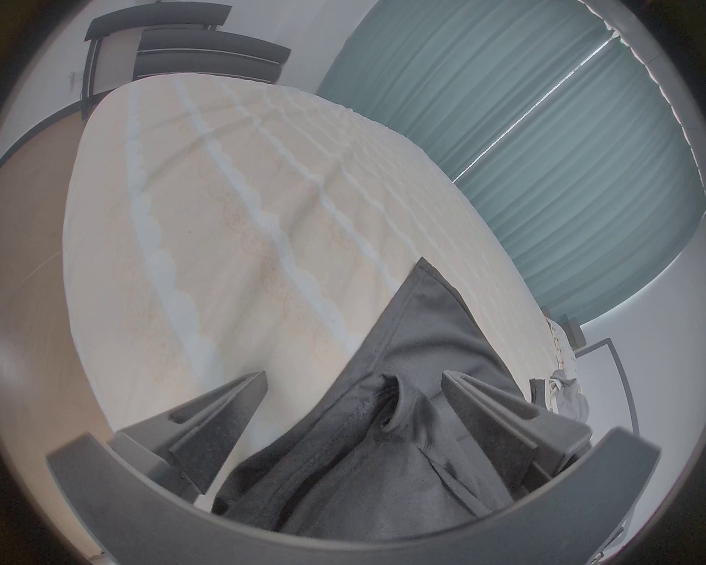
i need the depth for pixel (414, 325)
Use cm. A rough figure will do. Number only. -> 16
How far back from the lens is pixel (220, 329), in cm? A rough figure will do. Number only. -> 8
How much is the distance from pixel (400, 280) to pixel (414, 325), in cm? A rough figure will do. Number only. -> 5
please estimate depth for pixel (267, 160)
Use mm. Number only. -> 165
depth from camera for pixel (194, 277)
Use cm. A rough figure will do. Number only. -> 9
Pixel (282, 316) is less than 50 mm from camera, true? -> no
